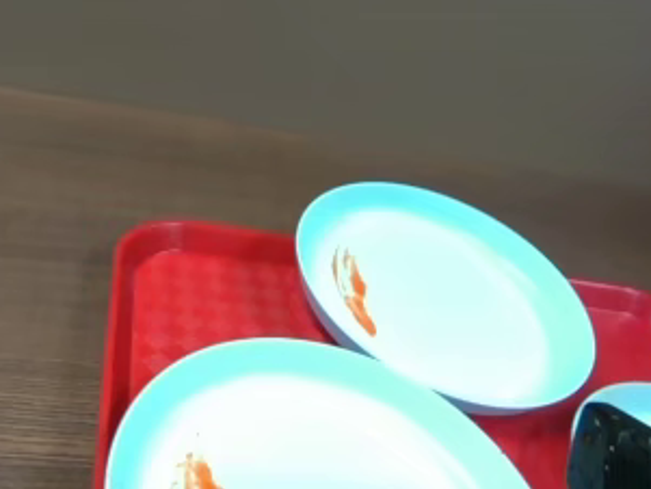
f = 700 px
Which of the two, the spot at (7, 429) or the spot at (496, 98), is further from the camera?
[A] the spot at (7, 429)
[B] the spot at (496, 98)
-> [B] the spot at (496, 98)
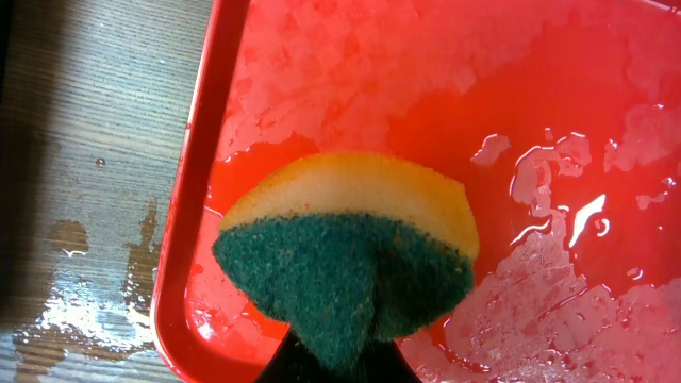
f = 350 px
Which of the two, the spot at (371, 230) or the spot at (25, 255), is further from the camera?
[A] the spot at (371, 230)
[B] the spot at (25, 255)
-> [B] the spot at (25, 255)
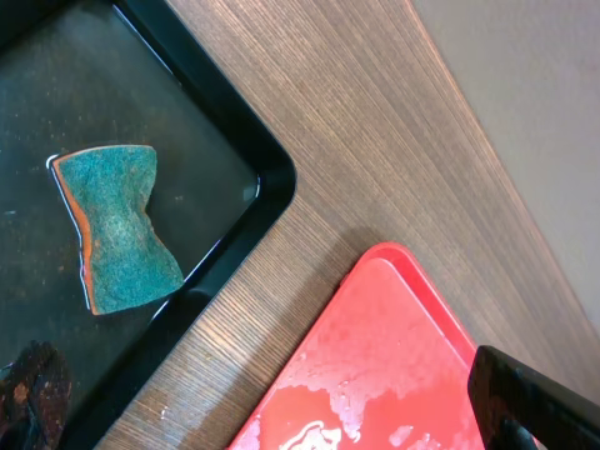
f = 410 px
Which of the two, the spot at (391, 374) or the spot at (106, 421), is further from the camera?
[A] the spot at (106, 421)
[B] the spot at (391, 374)
-> [B] the spot at (391, 374)
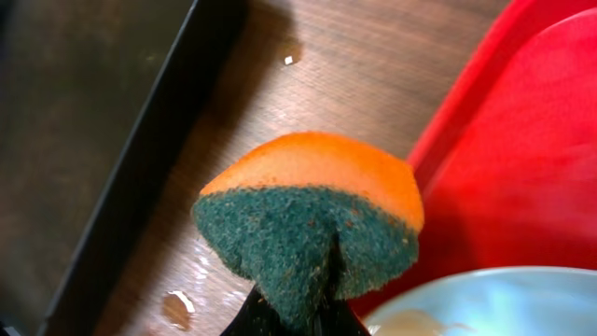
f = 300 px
Which of the two, the spot at (179, 217) or the spot at (520, 85), is further from the camera?
[A] the spot at (520, 85)
[B] the spot at (179, 217)
-> [B] the spot at (179, 217)
